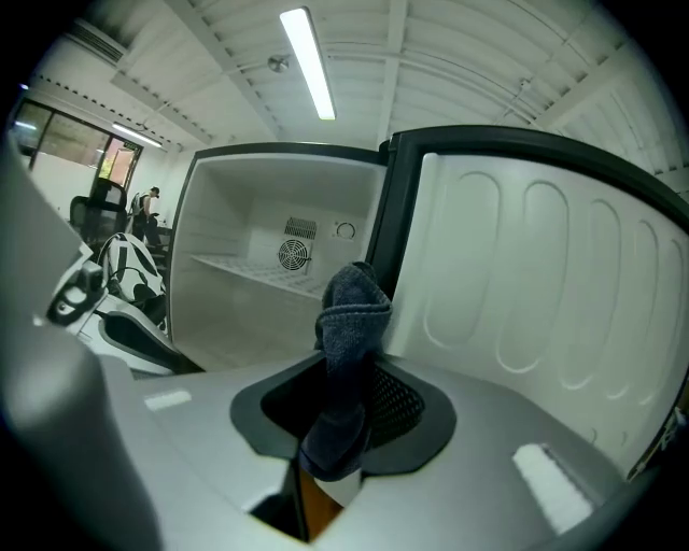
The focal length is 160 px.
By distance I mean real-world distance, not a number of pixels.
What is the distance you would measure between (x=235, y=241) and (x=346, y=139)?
2628mm

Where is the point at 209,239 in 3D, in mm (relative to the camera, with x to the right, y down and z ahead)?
(-329, -79, 315)

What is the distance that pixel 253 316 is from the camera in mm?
445

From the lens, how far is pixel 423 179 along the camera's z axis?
0.119 meters

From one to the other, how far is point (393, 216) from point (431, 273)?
59 mm

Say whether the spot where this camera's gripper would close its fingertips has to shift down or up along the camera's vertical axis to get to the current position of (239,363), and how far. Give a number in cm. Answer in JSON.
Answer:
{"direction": "down", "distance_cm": 14.7}

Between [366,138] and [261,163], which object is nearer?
[261,163]

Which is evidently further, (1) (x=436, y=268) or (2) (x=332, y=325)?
(1) (x=436, y=268)

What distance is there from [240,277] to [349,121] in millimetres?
2466

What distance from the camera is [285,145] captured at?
20.1cm

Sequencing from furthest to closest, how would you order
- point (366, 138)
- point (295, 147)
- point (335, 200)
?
point (366, 138) → point (335, 200) → point (295, 147)

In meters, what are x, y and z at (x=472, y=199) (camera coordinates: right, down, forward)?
(0.102, -0.060, 0.107)

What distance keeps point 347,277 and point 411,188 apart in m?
0.098

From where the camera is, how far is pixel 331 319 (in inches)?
3.84

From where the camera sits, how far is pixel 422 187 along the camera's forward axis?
120mm

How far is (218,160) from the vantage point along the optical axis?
0.217m

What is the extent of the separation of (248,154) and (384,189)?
237mm

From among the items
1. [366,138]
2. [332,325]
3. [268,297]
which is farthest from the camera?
[366,138]

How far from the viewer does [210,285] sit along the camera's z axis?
1.139ft

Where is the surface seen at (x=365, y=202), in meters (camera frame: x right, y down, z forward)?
(0.036, -0.141, 0.311)

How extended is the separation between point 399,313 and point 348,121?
2645 millimetres

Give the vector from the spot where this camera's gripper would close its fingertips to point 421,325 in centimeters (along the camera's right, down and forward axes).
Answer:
(6.9, -0.9, 1.9)

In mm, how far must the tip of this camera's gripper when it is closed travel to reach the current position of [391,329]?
48

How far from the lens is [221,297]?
391mm

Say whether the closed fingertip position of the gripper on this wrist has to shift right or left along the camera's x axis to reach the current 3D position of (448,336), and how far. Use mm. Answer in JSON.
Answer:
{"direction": "right", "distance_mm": 87}

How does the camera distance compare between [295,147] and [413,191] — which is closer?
[413,191]

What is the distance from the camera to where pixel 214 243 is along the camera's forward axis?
1.097ft
